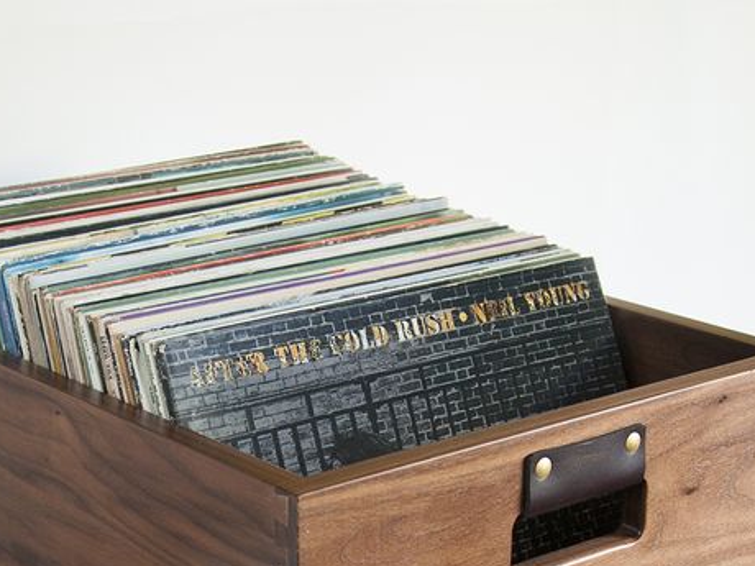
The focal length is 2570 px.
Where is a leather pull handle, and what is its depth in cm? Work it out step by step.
Pixel: (583, 470)
Edges: (524, 492), (644, 447)
Apparent size = √((644 - 524)² + (492 - 447)²) = 128 px
Physical size ≈ 7.0 cm
Distance = focal length × physical size / apparent size = 2570 × 7.0 / 128 = 140.5 cm
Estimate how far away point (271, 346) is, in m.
1.421
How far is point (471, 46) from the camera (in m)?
1.979
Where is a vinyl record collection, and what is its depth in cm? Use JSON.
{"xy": [268, 301], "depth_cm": 145.0}
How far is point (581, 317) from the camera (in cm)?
155.3
